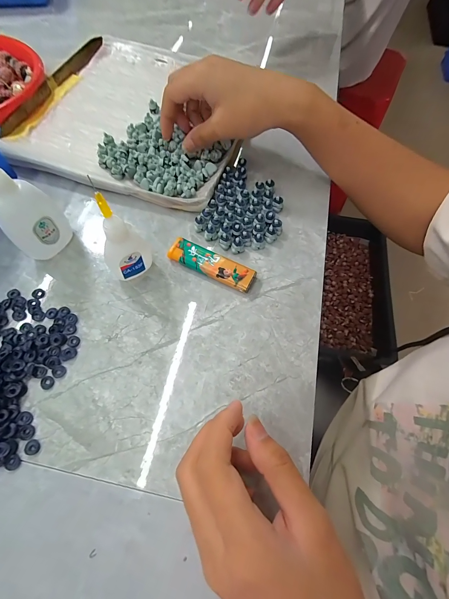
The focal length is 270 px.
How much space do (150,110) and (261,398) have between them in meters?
0.345

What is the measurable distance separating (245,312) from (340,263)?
1068 millimetres

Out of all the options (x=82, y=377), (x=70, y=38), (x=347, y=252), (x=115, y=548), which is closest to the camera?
(x=115, y=548)

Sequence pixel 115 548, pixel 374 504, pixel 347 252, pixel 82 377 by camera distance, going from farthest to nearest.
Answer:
pixel 347 252, pixel 374 504, pixel 82 377, pixel 115 548

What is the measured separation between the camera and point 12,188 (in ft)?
0.621

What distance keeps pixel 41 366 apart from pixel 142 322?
7.9 centimetres

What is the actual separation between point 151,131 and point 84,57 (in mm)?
185

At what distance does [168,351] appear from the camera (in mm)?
213

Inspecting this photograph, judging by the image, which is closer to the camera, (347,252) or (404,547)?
(404,547)

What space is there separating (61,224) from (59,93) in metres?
0.221

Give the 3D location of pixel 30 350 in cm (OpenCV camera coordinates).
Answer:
(-14.7, 3.9, 20.5)

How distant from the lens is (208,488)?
0.430ft

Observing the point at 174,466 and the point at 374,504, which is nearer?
the point at 174,466

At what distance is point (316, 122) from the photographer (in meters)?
0.231

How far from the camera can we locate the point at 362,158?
25.0 cm

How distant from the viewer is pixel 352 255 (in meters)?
1.177

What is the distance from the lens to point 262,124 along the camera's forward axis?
0.235 metres

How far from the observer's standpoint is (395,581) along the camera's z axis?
0.207 meters

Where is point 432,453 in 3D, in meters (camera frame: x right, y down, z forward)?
(0.172, 0.128, 0.224)

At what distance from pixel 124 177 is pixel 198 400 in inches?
9.10

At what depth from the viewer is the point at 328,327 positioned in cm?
103.5

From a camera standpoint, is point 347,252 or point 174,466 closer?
point 174,466

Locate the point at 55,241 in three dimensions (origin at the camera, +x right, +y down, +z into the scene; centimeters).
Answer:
(-14.6, -5.0, 23.5)
